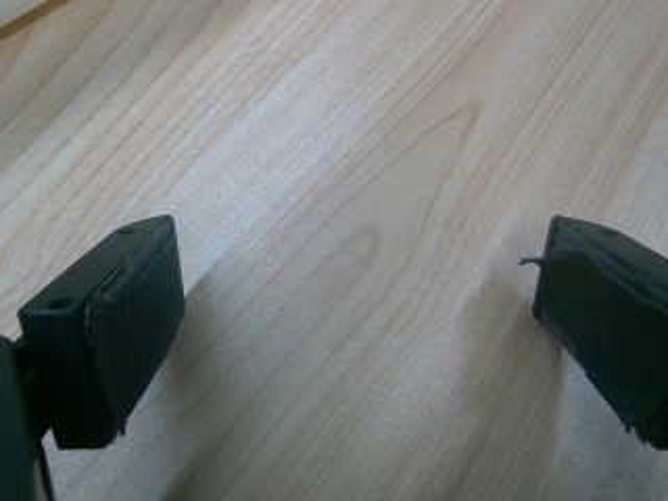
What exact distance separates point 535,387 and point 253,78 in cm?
10.7

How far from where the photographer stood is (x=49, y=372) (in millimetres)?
61

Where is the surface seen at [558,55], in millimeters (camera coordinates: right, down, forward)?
(67, -58, 135)

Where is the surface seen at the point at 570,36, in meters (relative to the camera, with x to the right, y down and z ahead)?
(0.072, -0.065, 0.139)

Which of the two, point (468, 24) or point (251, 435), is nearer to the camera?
point (251, 435)

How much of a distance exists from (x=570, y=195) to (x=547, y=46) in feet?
0.171

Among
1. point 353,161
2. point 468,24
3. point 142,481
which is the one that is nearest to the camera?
point 142,481

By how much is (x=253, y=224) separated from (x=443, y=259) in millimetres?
46

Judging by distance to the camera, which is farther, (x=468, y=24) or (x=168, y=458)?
(x=468, y=24)

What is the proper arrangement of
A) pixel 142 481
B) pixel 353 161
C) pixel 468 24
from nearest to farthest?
pixel 142 481, pixel 353 161, pixel 468 24

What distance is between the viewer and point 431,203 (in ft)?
0.372

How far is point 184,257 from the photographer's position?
10.6 centimetres

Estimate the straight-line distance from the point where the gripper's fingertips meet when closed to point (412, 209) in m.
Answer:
0.017

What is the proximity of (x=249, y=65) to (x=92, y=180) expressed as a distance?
0.054 metres

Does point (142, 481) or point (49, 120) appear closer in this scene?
point (142, 481)

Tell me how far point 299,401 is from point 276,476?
15 millimetres

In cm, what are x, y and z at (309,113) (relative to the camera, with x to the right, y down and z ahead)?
(-0.7, -3.8, 12.4)

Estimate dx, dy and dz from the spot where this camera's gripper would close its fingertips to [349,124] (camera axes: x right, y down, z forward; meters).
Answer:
(-0.004, -0.036, 0.011)

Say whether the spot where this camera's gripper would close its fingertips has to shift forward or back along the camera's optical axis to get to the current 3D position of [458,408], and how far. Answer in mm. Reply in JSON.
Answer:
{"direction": "back", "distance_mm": 18}

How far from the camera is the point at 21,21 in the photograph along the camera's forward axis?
0.447 feet

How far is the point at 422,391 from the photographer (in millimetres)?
95

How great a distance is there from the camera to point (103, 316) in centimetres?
6.3

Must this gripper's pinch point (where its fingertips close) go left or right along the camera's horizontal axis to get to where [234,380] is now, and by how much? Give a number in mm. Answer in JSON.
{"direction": "left", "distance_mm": 29}

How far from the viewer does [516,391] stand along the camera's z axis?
0.312 feet

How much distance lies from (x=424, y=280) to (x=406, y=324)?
0.012m

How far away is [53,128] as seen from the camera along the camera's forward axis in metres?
0.121

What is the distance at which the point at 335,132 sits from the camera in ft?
0.400
